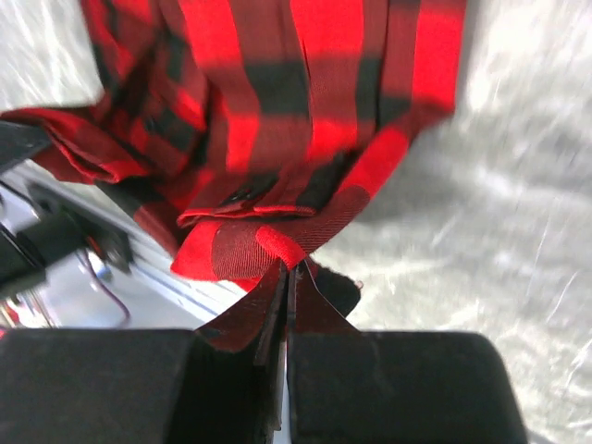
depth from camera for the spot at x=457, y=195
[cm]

20

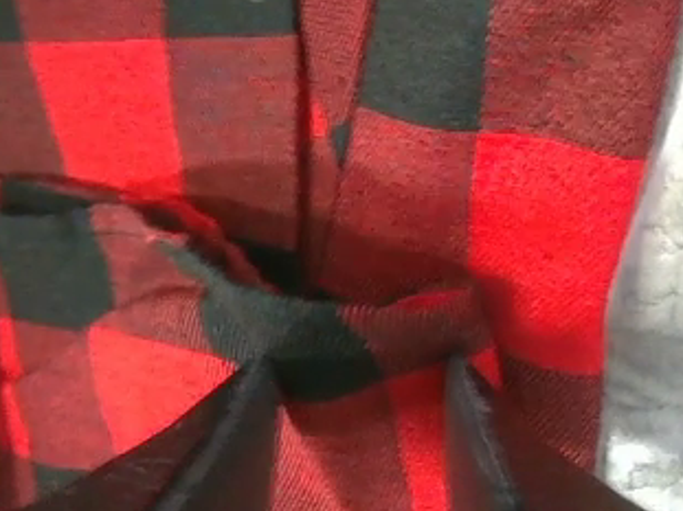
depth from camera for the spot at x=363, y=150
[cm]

15

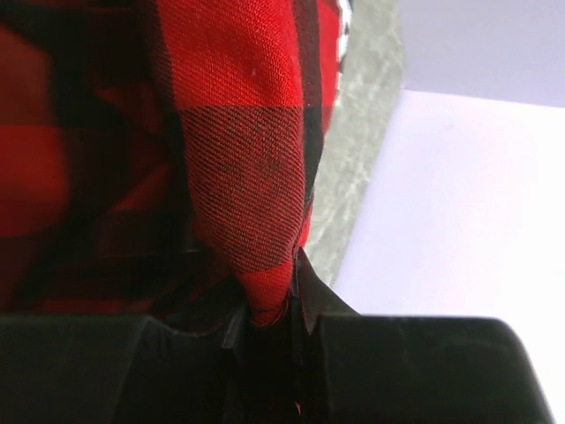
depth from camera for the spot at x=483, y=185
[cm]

61

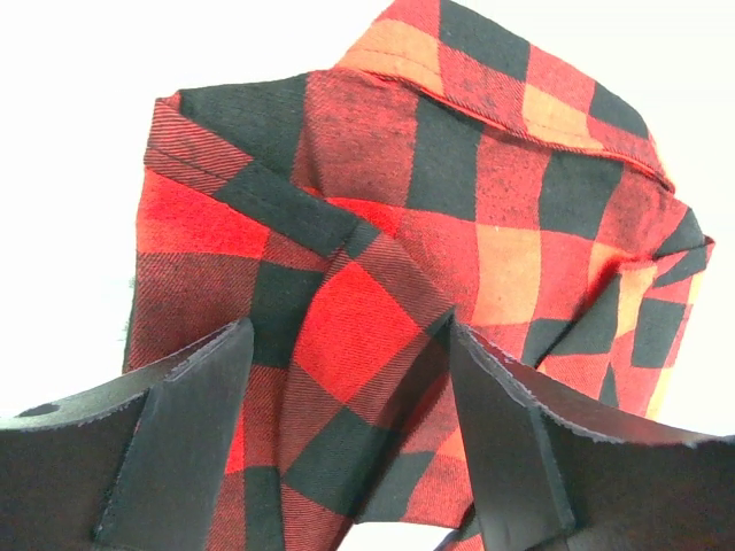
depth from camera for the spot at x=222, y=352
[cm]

12

